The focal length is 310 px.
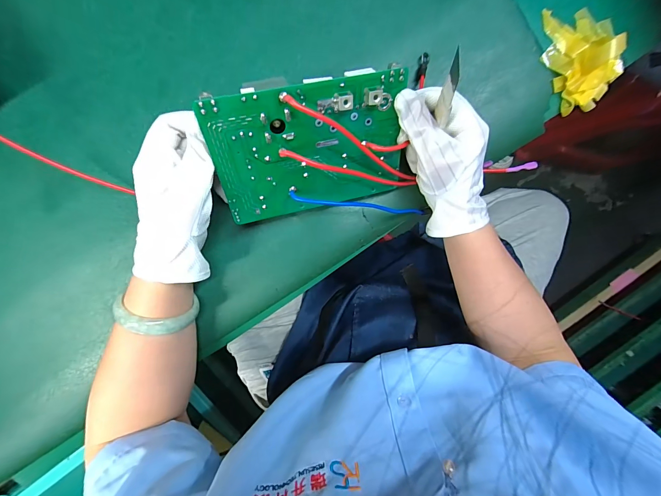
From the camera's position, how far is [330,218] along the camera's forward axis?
1.092 ft

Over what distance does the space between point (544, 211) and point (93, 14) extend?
668 millimetres

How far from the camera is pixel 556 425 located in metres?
0.246

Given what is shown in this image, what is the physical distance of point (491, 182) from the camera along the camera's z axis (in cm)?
110.2

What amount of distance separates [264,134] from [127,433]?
289mm

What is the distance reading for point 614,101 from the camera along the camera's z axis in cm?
70.1

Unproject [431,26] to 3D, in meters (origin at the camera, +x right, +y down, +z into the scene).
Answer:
(0.102, -0.224, 0.311)

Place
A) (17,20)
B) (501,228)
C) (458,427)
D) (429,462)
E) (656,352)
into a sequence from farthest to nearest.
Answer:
(656,352) → (501,228) → (17,20) → (458,427) → (429,462)

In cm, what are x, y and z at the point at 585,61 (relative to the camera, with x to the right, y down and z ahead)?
(25.5, -18.6, 30.2)

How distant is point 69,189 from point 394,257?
0.489m

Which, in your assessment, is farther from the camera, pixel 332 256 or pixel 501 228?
pixel 501 228

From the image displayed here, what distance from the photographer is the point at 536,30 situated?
12.46 inches

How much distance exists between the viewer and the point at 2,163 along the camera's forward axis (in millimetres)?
312

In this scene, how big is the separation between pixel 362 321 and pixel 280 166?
24.8 centimetres

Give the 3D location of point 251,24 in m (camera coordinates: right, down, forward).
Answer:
(-0.077, -0.219, 0.305)

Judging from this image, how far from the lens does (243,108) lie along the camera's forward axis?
0.729 ft

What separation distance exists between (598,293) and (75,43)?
4.220 ft

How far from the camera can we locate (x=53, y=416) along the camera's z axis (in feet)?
1.127

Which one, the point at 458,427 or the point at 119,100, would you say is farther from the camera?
the point at 119,100

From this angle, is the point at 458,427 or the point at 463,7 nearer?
the point at 458,427

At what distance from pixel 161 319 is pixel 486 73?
1.327 feet

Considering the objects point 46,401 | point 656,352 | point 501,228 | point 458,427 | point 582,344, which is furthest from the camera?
point 582,344

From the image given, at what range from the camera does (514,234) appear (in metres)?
0.540
